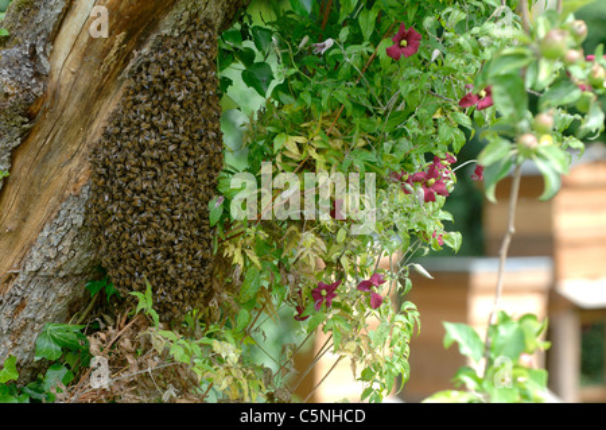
Operator: how far is the cluster of bees near <160, 173> from the green leaf near <59, 340> in real life
(in meters) A rough figure will do.
Robot: 0.3 metres
Operator: How far is the vine stem near <502, 259> from me, looking through this camera, in meters? A rough figure will do.
Robot: 1.1 metres
Operator: is the beehive box in background near <467, 308> thinner than 0.6 metres across
Robot: yes
Operator: real length of the cluster of bees, in meters? A rough figure will do.
Robot: 0.4 metres
